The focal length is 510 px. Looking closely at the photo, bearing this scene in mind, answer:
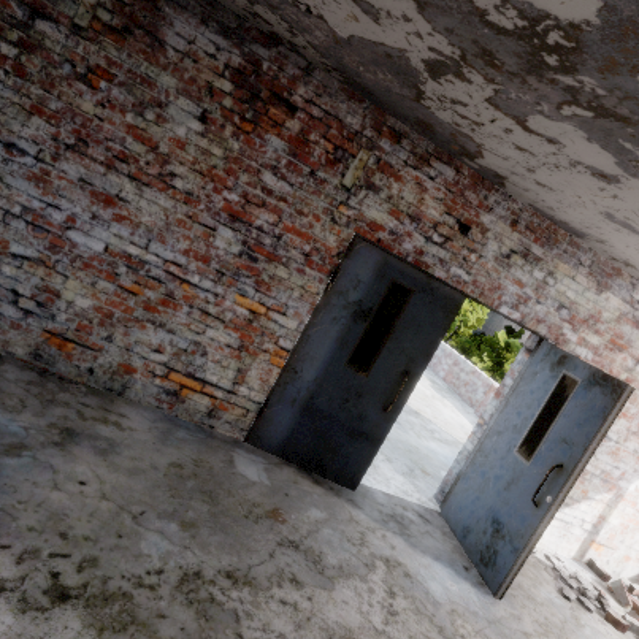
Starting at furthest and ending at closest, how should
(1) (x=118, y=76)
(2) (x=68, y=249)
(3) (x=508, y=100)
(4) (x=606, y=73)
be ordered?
1. (2) (x=68, y=249)
2. (1) (x=118, y=76)
3. (3) (x=508, y=100)
4. (4) (x=606, y=73)

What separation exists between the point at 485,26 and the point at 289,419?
361 cm

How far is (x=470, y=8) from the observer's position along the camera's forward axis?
2040 millimetres

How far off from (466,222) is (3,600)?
417 cm

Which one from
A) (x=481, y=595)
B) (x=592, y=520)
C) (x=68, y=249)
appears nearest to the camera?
(x=68, y=249)

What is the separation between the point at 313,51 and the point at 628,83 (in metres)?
2.41

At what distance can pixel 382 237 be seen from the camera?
4.52 meters

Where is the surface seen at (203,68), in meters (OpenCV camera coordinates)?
(-0.87, -1.92, 3.87)

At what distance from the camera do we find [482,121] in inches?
126

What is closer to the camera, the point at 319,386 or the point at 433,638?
the point at 433,638

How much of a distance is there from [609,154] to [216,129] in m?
2.82

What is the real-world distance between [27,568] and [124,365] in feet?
6.67

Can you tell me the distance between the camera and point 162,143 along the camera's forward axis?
3.97m

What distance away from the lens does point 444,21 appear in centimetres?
225

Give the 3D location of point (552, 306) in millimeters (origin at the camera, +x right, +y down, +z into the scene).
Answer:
(2405, -138, 5070)

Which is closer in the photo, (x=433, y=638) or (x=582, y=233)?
(x=433, y=638)

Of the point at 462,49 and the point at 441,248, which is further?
the point at 441,248

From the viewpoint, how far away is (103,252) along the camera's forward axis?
163 inches

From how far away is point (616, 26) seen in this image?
5.44ft

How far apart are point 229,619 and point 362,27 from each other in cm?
337

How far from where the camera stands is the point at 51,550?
273 centimetres

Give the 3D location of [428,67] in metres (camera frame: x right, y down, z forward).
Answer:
(0.64, -1.46, 2.84)

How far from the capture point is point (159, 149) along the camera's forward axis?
3984 millimetres
